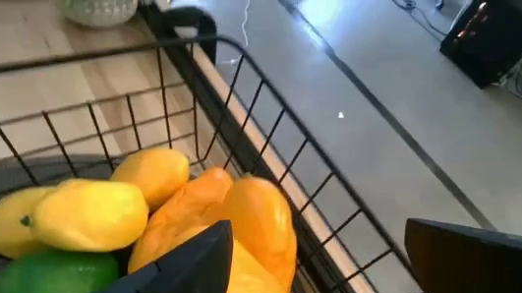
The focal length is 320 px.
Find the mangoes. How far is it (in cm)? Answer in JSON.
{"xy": [251, 231], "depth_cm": 21.4}
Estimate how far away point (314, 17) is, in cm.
217.2
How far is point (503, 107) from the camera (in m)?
2.19
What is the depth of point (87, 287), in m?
0.20
